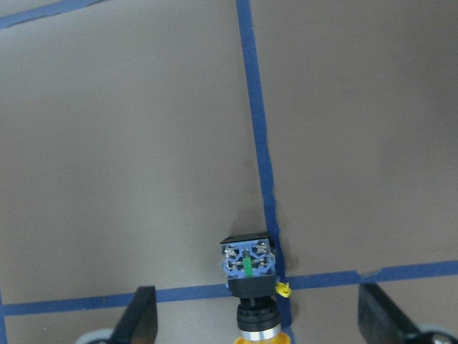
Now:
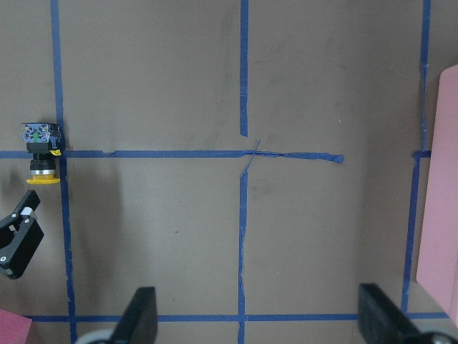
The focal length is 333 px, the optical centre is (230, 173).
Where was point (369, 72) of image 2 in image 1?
out of view
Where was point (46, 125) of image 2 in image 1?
[265, 240]
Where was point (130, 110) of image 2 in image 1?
[405, 188]
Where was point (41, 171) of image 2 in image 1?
[261, 334]
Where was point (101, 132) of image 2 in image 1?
[352, 235]
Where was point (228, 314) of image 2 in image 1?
out of view
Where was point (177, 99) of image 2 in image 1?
out of view
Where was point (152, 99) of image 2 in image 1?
[447, 160]
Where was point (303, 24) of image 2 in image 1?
out of view
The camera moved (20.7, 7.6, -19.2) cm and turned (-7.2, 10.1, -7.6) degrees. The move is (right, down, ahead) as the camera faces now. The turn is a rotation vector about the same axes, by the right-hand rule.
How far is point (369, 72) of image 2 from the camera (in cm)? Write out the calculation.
In image 1: out of view, so can't triangulate
Estimated depth ≈ 43.0 cm
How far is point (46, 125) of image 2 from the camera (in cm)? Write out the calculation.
In image 1: (265, 240)
Lens distortion: small
With the camera's turn undone = (265, 240) rotated by (7.2, -10.1, 7.6) degrees = (200, 197)
Disparity in x = 200 - 46 = 154 px
Pixels from centre = 200 - 230 = -30 px
Depth = (focal length × move right - pixels from centre × move ahead) / disparity = (333 × 20.7 - (-30) × (-19.2)) / 154 = (6893.1 - 576) / 154 = 6317.1 / 154 = 41.0 cm
